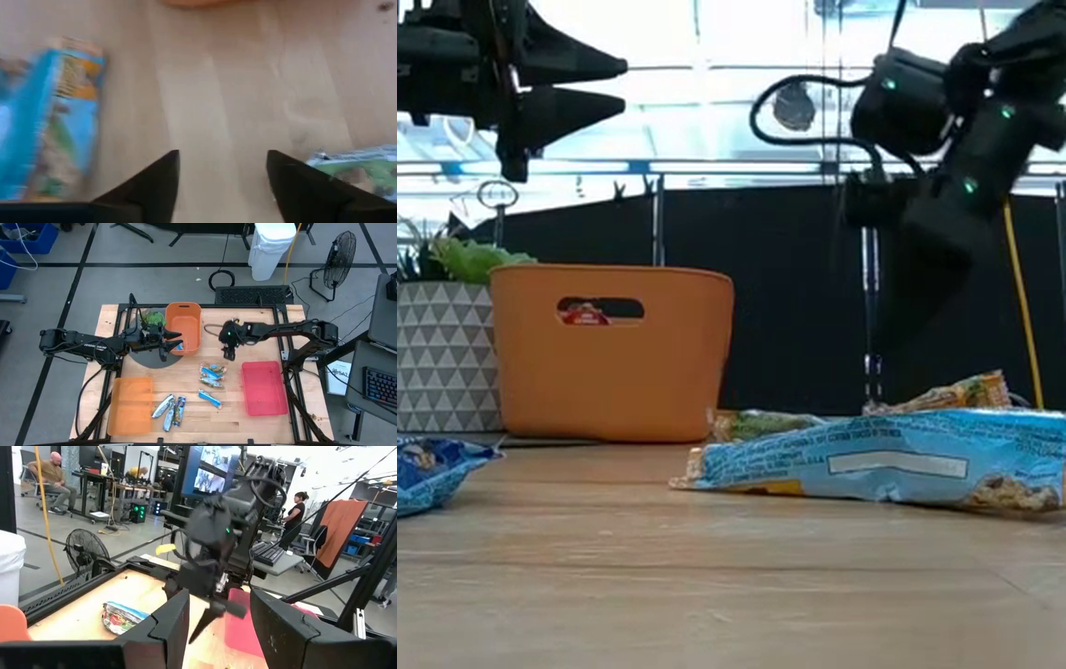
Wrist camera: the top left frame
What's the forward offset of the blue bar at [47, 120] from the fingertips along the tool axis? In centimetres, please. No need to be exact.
5 cm.
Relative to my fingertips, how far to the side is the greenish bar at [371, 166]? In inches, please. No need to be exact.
Right by 4 in.
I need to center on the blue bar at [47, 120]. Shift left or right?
Left.
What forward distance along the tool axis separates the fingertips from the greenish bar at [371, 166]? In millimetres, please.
40 mm.
